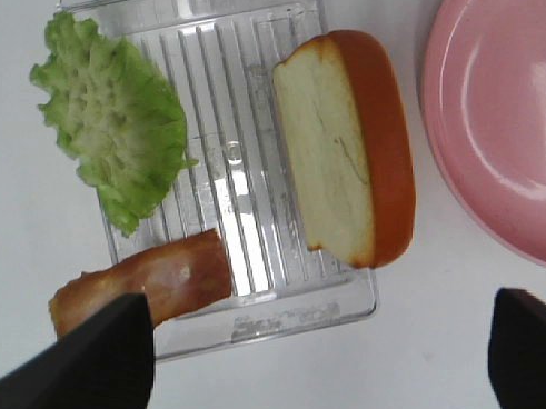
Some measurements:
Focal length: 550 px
Query: In this camera frame, is the tray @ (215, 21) above or below where the gripper is pointing, i.e. should it move up or down? Use a full sentence.
Result: In this camera frame, the fingers aim at the tray once they move up.
Query: left or right of the gripper, the tray? Use a full sentence.
Result: Relative to my fingers, the tray is on my left.
Query: from the fingertips, is the bread slice @ (340, 110) under 200 mm away
Result: Yep.
Query: How far is the tray in front of your fingers, counting only the gripper's forward direction? Answer in mm. Use a full sentence.
Result: The forward offset of the tray from the gripper's fingertips along the approach axis is 240 mm.
